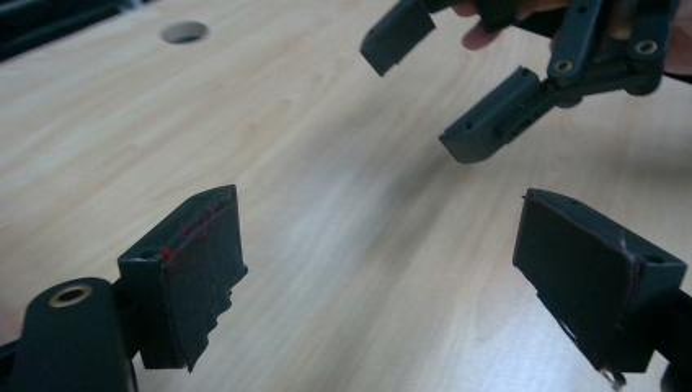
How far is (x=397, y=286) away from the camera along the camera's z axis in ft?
0.709

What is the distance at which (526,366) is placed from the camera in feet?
0.622

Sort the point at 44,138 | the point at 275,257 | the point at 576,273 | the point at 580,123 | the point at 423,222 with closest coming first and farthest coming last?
1. the point at 576,273
2. the point at 275,257
3. the point at 423,222
4. the point at 44,138
5. the point at 580,123

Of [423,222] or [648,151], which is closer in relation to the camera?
[423,222]

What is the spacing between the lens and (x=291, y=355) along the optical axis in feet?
0.620

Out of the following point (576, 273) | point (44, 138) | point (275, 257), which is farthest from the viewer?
point (44, 138)

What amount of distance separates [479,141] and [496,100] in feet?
0.053

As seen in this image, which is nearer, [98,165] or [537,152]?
[98,165]

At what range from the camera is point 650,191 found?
0.889 feet

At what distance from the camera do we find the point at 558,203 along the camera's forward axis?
8.4cm

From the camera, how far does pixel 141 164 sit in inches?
10.57

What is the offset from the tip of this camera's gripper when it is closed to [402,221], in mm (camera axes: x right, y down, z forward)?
(29, 10, 132)

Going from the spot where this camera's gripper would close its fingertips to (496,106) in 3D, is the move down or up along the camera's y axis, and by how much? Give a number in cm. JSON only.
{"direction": "up", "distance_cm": 4.1}

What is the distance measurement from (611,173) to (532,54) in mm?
175

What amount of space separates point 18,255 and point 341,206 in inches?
8.04

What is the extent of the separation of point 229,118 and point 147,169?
0.254 ft

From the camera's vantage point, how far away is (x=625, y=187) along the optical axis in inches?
10.75

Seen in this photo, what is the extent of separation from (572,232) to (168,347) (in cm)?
8.6

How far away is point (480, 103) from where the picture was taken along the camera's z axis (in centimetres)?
13.6

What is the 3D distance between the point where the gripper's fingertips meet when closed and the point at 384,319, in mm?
110

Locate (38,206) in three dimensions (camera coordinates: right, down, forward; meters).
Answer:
(-0.210, 0.007, 0.240)

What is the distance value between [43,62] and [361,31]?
1.064 ft

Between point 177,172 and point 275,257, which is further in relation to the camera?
point 177,172

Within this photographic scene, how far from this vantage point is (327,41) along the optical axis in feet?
1.266

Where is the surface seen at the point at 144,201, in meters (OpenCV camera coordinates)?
(-0.141, 0.004, 0.247)

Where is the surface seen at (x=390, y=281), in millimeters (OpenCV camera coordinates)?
(27, 52, 218)

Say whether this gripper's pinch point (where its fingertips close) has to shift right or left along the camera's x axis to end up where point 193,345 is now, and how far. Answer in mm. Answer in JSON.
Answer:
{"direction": "left", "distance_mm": 41}
